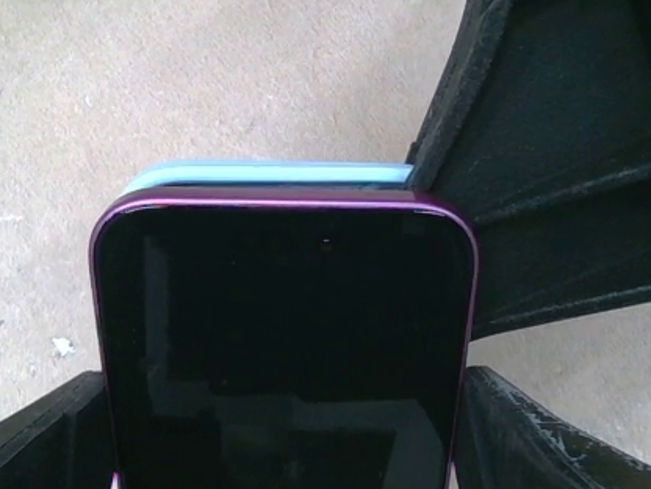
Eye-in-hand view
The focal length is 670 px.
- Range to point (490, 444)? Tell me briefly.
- Point (490, 444) sits about 0.118 metres away.
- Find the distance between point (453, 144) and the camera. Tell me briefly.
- That's 0.122 metres.
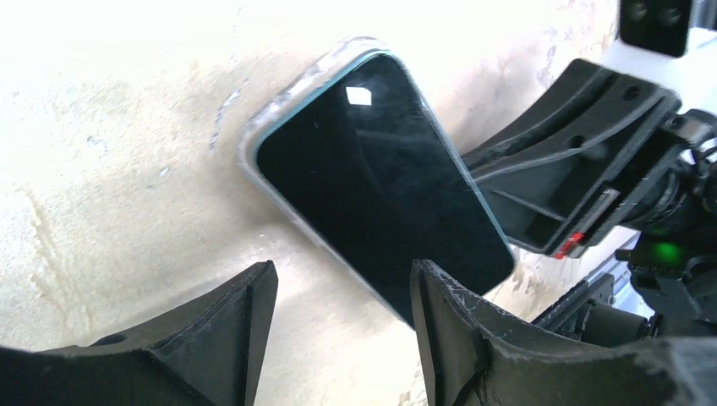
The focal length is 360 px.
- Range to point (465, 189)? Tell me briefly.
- Point (465, 189) sits about 0.168 metres away.
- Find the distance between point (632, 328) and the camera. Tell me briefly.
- That's 0.401 metres.
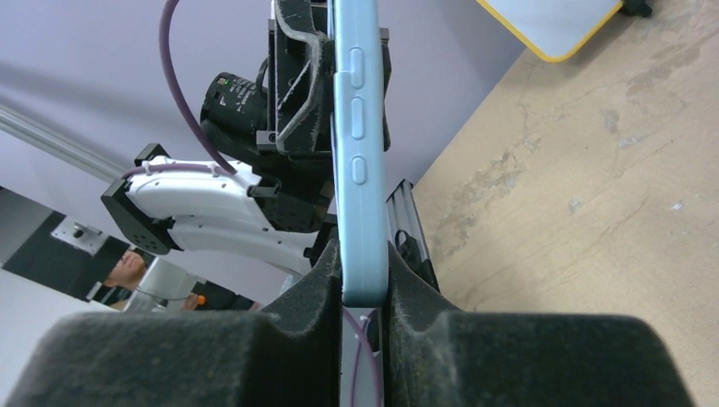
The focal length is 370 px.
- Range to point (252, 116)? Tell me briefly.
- Point (252, 116) sits about 0.287 metres away.
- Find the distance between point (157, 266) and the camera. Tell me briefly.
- That's 1.119 metres.
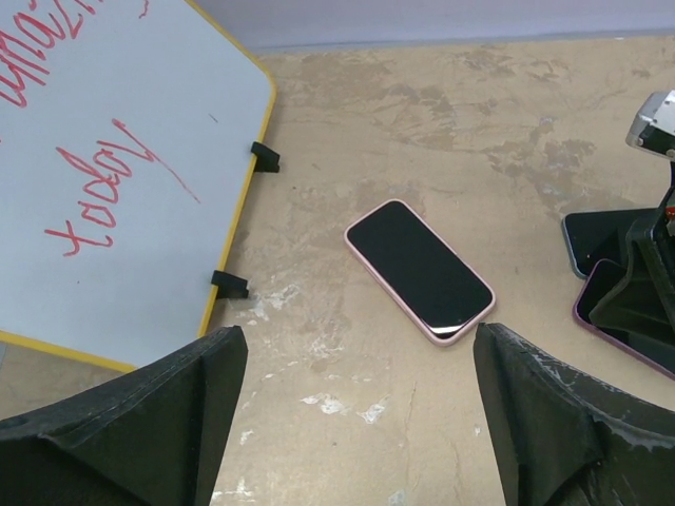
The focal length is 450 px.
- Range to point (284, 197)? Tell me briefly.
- Point (284, 197) sits about 0.487 metres away.
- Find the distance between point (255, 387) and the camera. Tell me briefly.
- That's 0.397 metres.
